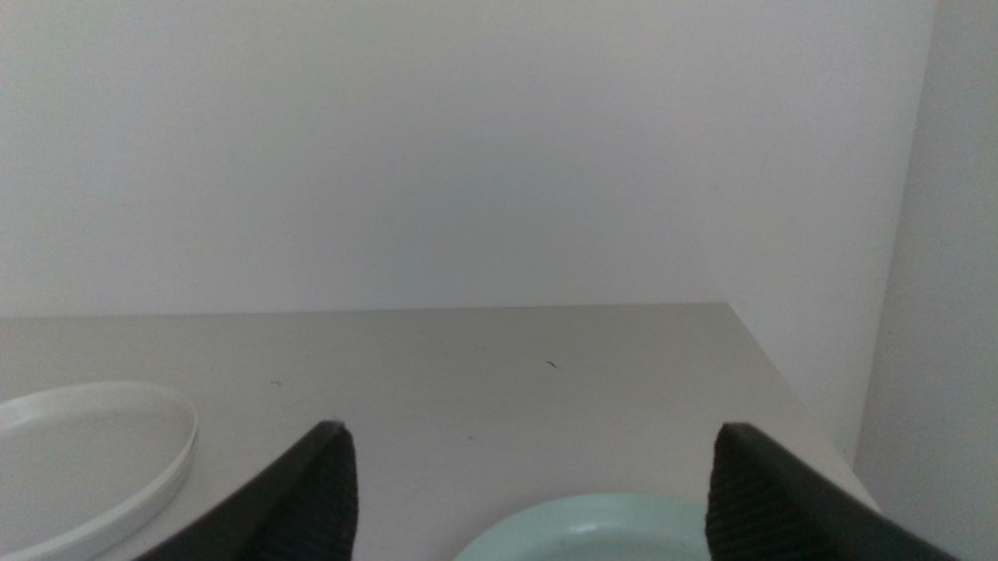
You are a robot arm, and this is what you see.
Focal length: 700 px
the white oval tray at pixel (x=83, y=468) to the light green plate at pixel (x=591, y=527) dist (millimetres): 315
